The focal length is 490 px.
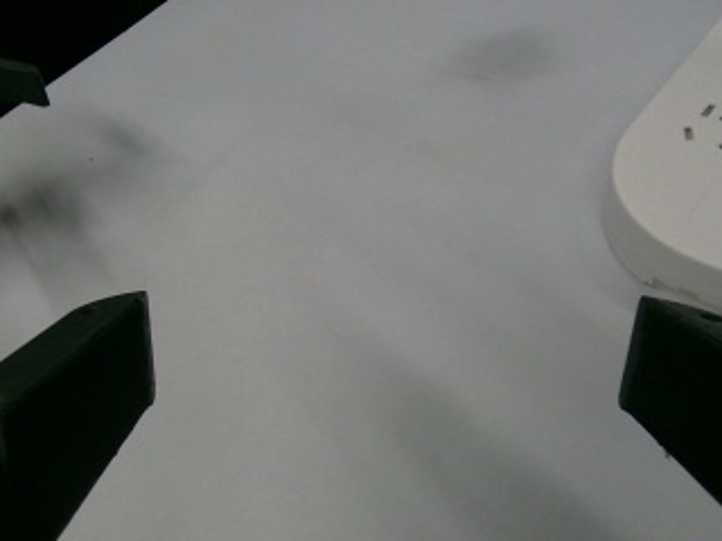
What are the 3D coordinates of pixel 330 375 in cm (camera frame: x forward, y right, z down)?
(21.1, -1.3, 4.5)

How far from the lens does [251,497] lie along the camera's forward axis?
0.626 ft

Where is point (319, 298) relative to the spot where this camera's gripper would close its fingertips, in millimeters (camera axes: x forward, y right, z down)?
(123, -23, 7)

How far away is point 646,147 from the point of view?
194mm

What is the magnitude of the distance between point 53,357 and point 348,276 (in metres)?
0.18

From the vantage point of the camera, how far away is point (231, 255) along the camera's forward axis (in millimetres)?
270

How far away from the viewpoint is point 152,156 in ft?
1.16

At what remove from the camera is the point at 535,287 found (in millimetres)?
206

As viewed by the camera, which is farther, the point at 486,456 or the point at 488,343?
the point at 488,343

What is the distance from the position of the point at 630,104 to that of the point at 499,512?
0.660ft

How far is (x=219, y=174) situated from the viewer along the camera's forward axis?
1.036 feet

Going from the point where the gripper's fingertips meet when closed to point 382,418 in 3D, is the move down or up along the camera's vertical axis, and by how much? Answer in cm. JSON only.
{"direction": "down", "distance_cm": 5.2}

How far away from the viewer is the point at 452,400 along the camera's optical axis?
190 mm

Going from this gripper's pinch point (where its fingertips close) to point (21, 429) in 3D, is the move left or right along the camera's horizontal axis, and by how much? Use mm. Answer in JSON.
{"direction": "left", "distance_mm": 44}

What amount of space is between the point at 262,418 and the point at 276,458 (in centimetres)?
1.9

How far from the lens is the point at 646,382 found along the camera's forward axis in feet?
0.29

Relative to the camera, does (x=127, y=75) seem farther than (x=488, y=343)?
Yes

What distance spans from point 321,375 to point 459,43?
0.765 feet

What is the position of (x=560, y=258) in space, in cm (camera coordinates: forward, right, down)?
(21.0, 8.3, -0.5)

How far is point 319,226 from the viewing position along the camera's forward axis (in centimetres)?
26.3

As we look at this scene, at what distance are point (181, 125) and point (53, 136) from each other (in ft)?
0.48

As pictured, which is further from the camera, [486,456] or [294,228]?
[294,228]

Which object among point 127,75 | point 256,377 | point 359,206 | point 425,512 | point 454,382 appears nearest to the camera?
point 425,512

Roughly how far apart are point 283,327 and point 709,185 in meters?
0.18

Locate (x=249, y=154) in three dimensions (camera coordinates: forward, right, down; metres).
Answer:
(0.319, -0.074, -0.076)

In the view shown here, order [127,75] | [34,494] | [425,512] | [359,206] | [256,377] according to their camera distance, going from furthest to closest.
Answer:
[127,75] > [359,206] > [256,377] > [425,512] > [34,494]

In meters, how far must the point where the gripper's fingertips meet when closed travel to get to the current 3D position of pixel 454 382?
0.10
